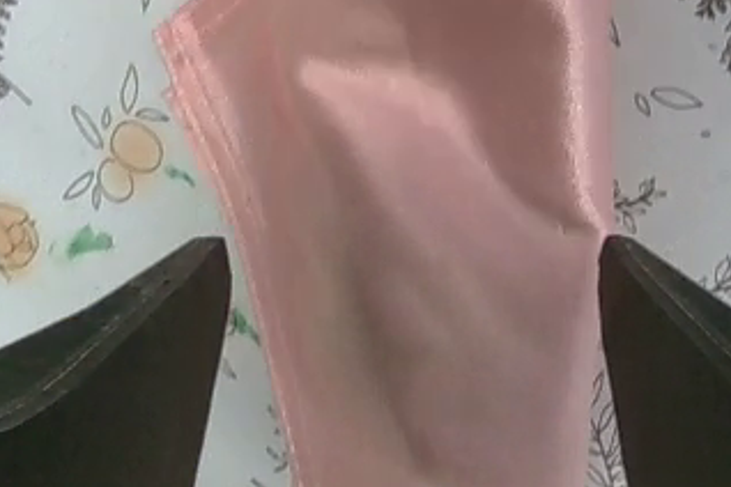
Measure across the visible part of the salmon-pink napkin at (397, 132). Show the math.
Physical size ≈ 8.2 cm
Edges: (191, 131), (609, 135)
Size in the image = √((609 - 191)² + (135 - 131)²) = 418 px
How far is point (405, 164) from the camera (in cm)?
15.6
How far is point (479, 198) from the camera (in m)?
0.157
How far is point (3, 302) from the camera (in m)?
0.218
